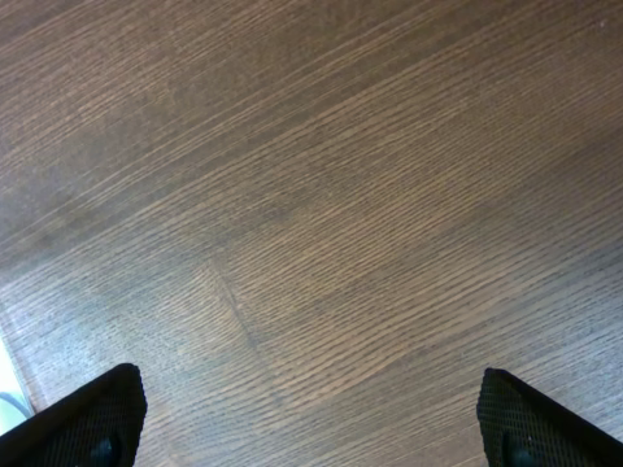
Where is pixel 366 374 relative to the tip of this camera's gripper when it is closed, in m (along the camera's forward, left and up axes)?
(0.139, -0.031, -0.044)

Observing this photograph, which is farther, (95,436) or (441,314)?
(441,314)

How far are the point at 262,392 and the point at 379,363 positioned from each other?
2.68 inches

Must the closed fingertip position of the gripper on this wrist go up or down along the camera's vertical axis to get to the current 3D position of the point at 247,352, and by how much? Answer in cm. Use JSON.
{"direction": "down", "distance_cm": 3.3}

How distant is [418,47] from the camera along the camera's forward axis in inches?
9.01

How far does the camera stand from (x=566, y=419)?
68 millimetres

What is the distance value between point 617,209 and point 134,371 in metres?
0.243

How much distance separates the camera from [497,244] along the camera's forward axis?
0.745 feet

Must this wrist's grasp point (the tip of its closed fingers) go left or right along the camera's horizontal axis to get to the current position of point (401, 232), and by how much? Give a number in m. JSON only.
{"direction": "right", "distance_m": 0.050}

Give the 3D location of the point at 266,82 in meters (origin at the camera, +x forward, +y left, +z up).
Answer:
(0.236, 0.025, 0.085)

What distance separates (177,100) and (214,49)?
3.6 cm

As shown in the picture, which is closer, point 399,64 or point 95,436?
point 95,436

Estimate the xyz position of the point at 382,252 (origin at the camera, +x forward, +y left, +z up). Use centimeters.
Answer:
(23.2, -3.9, -1.0)

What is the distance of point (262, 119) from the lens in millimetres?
237

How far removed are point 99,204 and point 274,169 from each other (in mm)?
106

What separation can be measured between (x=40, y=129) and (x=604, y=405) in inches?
13.93

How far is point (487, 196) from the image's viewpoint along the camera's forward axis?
227 millimetres

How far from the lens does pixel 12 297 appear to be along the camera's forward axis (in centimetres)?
25.1

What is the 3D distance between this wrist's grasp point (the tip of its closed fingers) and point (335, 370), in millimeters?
147

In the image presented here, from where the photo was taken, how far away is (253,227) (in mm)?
238

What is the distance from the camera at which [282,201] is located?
0.776 feet

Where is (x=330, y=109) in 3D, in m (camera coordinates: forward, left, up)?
(0.233, -0.010, 0.069)

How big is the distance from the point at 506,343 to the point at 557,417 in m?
0.174

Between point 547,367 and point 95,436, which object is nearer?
point 95,436

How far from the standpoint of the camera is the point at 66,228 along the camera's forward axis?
247 millimetres
